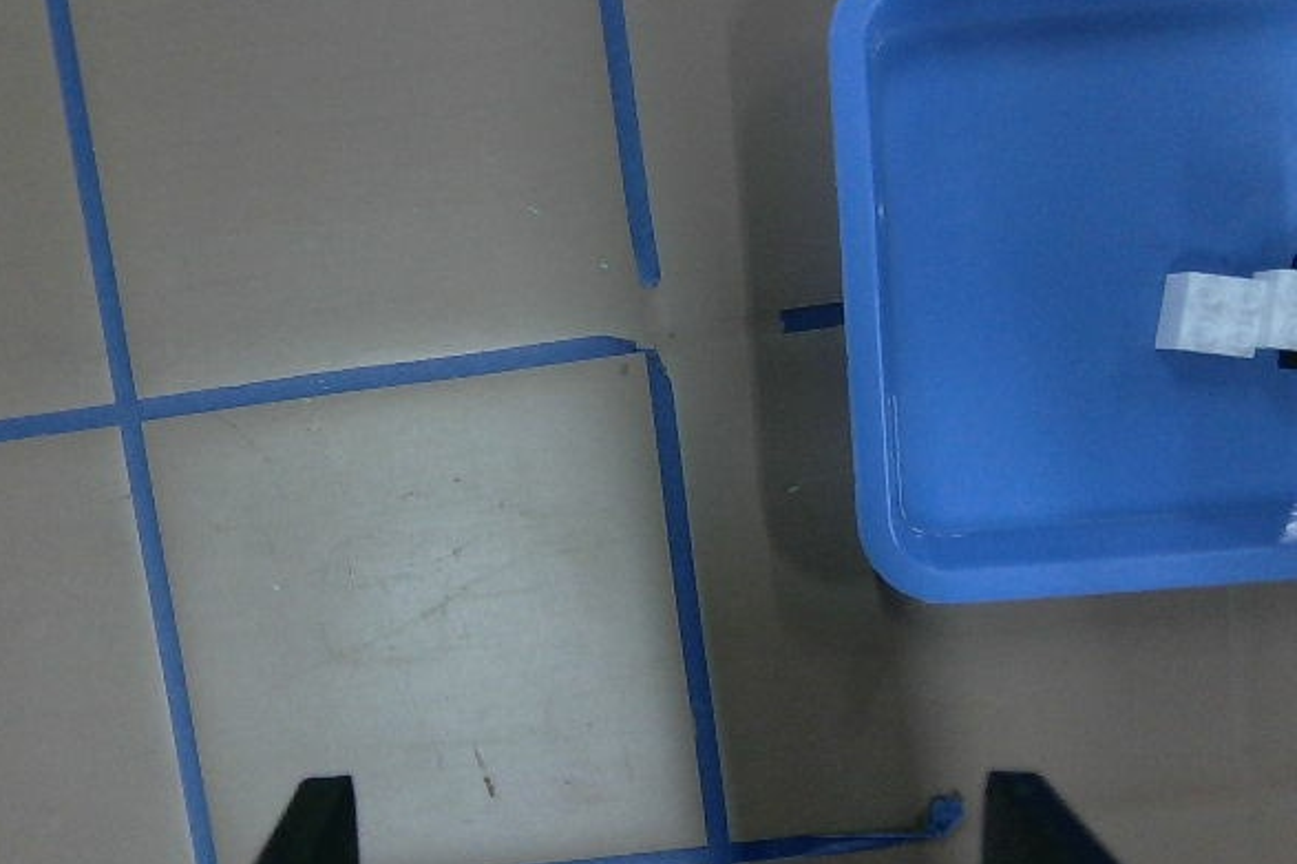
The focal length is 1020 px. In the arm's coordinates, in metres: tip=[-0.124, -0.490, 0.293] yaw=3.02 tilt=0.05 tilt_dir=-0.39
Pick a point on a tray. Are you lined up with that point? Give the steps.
Tray: at (860, 328)
Going straight down, the gripper lands at: (654, 482)
Gap right in the picture ≈ 0.083 m
Gap up in the picture ≈ 0.069 m
Picture right, in the arm's axes = (cos(yaw), sin(yaw)) = (cos(3.02), sin(3.02)) = (-0.993, 0.121)
Picture up, in the arm's axes = (-sin(yaw), cos(yaw)) = (-0.121, -0.993)
Move = gap right · picture right + gap up · picture up = 0.083 · (-0.993, 0.121) + 0.069 · (-0.121, -0.993) = (-0.091, -0.058) m
Goal = tip + move = (-0.124, -0.490) + (-0.091, -0.058) = (-0.215, -0.548) m
Distance to move = √((-0.091)² + (-0.058)²) = 0.108 m
Lined up (within 0.02 m)? 0.108 ≥ 0.02, so no
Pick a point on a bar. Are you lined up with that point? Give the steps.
Bar: at (1218, 310)
Going straight down, the gripper lands at: (654, 482)
Gap right in the picture ≈ 0.232 m
Gap up in the picture ≈ 0.074 m
Picture right, in the arm's axes = (cos(yaw), sin(yaw)) = (cos(3.02), sin(3.02)) = (-0.993, 0.121)
Picture up, in the arm's axes = (-sin(yaw), cos(yaw)) = (-0.121, -0.993)
Move = gap right · picture right + gap up · picture up = 0.232 · (-0.993, 0.121) + 0.074 · (-0.121, -0.993) = (-0.239, -0.045) m
Goal = tip + move = (-0.124, -0.490) + (-0.239, -0.045) = (-0.363, -0.535) m
Distance to move = √((-0.239)² + (-0.045)²) = 0.243 m
Lined up (within 0.02 m)? 0.243 ≥ 0.02, so no
